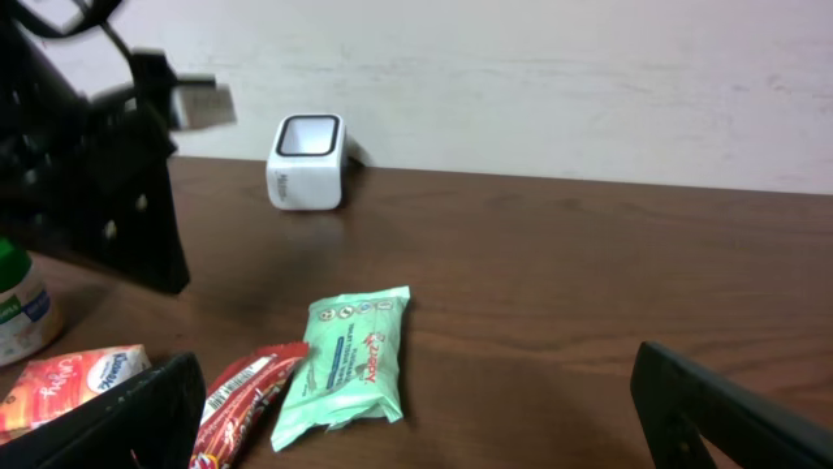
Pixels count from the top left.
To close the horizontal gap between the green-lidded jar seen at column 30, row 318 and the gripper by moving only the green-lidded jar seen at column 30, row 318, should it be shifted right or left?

Right.

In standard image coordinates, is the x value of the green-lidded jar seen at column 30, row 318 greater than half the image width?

No.

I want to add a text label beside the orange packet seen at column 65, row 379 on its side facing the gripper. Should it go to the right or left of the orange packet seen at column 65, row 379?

Right.

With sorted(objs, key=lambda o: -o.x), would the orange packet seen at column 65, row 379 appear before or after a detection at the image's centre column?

After.

